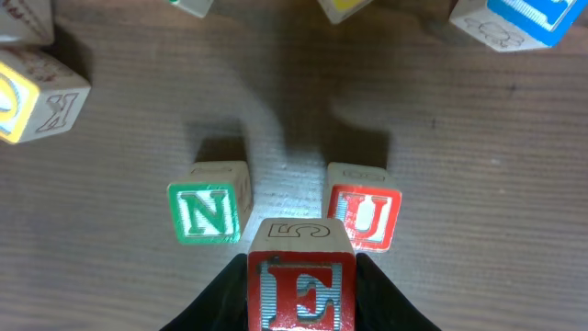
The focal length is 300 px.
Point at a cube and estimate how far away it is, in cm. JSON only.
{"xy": [43, 90], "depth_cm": 12.0}
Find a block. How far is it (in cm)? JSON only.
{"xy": [300, 258], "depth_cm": 8.1}
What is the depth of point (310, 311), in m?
0.082
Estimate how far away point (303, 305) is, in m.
0.082
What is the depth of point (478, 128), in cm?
14.5
